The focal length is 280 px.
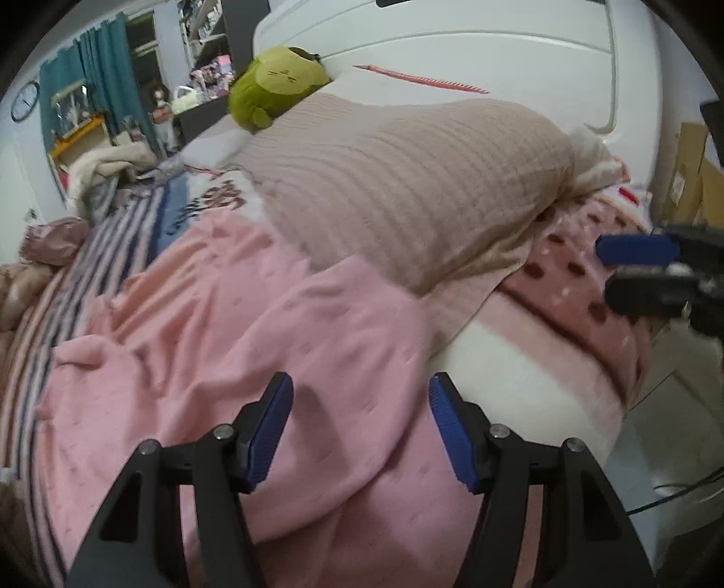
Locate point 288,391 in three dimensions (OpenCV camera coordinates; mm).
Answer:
(-31, 36, 107)

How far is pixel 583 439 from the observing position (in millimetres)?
103

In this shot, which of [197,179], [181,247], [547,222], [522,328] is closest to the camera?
[522,328]

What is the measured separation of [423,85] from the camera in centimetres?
42.9

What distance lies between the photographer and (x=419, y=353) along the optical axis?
14.0 centimetres

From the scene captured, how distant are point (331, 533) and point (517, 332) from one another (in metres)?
0.15

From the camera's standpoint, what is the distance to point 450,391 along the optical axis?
0.10 m

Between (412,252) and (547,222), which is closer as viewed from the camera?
(412,252)

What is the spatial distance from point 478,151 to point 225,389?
24.0 cm

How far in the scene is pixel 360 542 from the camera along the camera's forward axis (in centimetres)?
9.1

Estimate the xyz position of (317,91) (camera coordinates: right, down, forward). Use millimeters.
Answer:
(-109, -514, 521)

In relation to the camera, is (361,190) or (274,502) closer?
(274,502)

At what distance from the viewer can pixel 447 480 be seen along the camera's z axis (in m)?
0.10

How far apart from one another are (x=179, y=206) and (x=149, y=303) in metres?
0.40

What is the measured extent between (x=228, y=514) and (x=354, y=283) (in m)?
0.13

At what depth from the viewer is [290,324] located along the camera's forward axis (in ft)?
0.46

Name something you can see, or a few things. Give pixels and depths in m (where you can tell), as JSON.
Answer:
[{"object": "pink garment", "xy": [271, 362], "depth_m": 0.131}, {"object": "striped sheet", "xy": [112, 235]}, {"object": "green plush toy", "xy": [276, 83], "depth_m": 0.470}, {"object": "ribbed beige pillow", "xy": [407, 181], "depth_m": 0.180}]

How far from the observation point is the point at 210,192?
1.636 ft
